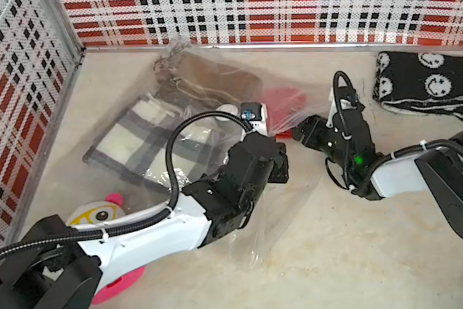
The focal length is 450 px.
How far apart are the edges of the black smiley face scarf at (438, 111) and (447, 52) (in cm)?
16.4
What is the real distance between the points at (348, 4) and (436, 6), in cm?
23.3
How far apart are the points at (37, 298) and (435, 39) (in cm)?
112.9
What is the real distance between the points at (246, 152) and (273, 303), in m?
0.36
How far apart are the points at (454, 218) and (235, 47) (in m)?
0.86
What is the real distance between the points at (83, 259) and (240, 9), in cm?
85.2
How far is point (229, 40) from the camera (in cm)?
129.0
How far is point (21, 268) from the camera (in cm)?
45.2
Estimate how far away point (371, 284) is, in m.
0.85
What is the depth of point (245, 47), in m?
1.31
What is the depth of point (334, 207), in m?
0.94
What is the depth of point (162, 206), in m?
0.57
